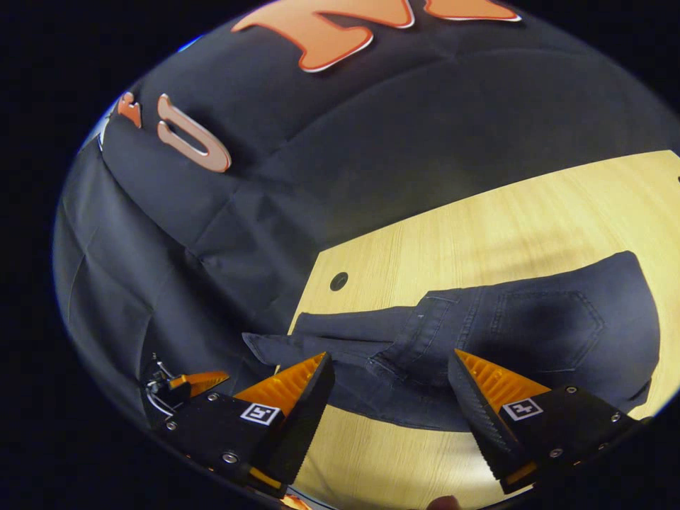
Tell me the distance from the camera to pixel x=287, y=185.
a) 46.1 cm b) 83.1 cm
a
Tell me the distance from the camera to pixel x=452, y=277.
a) 24.8 cm b) 35.9 cm
a
Tell me the distance from the camera to pixel x=502, y=372.
a) 8.4 cm b) 4.3 cm
a
Tell me the distance from the camera to pixel x=498, y=386.
a) 4.2 cm b) 2.4 cm c) 7.4 cm
c
Tell me the distance from the camera to pixel x=542, y=187.
a) 23.6 cm b) 51.9 cm
a
